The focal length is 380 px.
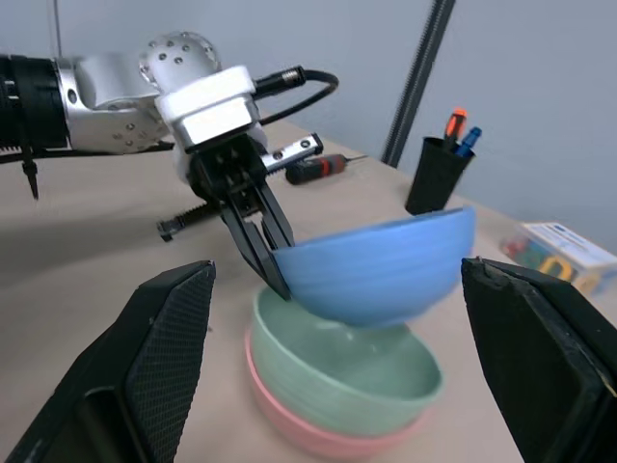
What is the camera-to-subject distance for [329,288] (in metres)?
0.21

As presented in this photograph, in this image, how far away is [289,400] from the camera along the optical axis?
217 mm

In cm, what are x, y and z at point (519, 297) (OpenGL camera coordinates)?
(4.2, -1.3, -7.3)

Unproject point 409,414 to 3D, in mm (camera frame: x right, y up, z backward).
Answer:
(60, -103, -213)

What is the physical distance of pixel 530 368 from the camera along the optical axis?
69 millimetres

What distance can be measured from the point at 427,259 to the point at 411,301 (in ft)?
0.09

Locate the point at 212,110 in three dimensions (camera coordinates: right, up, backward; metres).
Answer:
(-0.048, 0.065, -0.203)

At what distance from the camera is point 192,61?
0.817 ft

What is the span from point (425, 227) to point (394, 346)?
0.13 meters

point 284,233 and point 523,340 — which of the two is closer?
point 523,340

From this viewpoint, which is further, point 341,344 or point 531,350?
point 341,344

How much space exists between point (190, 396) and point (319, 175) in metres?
0.57

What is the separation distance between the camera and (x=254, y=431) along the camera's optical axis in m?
0.25

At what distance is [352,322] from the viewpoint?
0.23 meters

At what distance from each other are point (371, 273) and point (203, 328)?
119 millimetres

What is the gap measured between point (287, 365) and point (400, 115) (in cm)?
81.0

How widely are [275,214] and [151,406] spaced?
0.21 metres

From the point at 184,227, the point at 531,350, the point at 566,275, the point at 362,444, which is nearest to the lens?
the point at 531,350

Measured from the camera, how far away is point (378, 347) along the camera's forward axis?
0.30 m

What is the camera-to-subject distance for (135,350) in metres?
0.06

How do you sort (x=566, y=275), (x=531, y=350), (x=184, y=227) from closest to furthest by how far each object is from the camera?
(x=531, y=350), (x=184, y=227), (x=566, y=275)

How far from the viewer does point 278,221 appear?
270 mm
